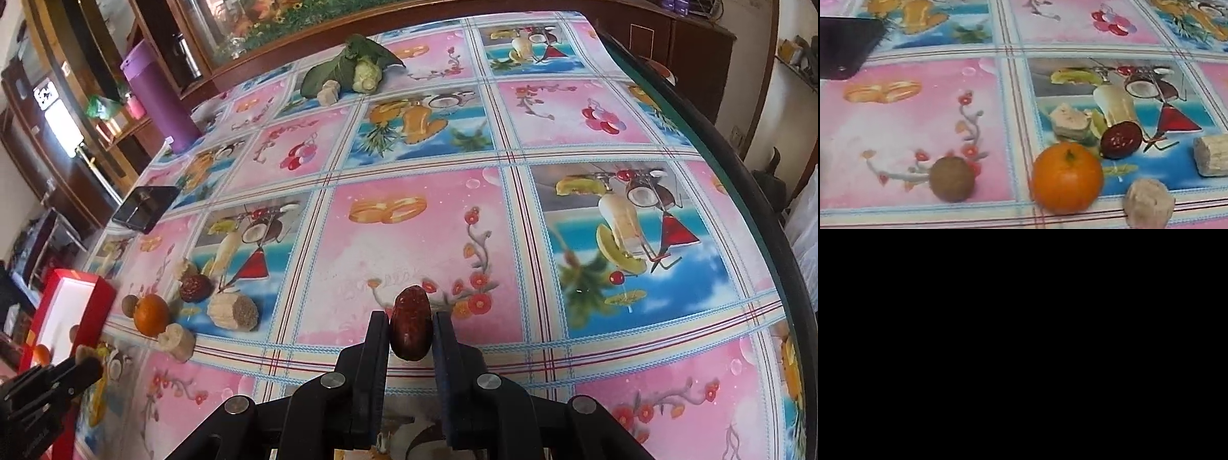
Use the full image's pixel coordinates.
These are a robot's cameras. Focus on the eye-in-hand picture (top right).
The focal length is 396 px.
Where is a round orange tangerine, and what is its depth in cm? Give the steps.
Position in the image: (1066, 177)
Edges: (1031, 172), (1103, 184)
Apparent span = sqrt((1103 - 1031)^2 + (184 - 172)^2) = 73 px
Actual span ≈ 3.4 cm
Depth = focal length * actual span / apparent span = 396 * 3.4 / 73 = 18.4 cm
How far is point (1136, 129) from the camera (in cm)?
22.4
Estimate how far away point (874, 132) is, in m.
0.227
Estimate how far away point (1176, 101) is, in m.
0.266
